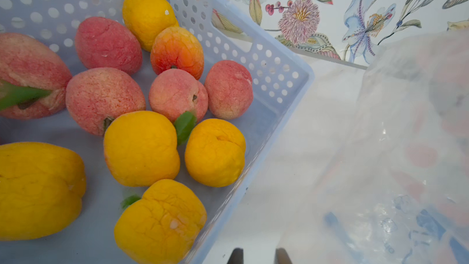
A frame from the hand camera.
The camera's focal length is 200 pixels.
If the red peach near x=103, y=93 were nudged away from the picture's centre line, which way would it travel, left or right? left
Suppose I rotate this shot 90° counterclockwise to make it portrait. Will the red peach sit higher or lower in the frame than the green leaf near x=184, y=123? lower
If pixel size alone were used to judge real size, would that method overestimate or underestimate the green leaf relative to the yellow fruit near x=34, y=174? underestimate
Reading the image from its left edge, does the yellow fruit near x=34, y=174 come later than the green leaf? no
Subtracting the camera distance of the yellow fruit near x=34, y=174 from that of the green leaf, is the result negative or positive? positive
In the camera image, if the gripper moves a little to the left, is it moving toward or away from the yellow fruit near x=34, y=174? toward
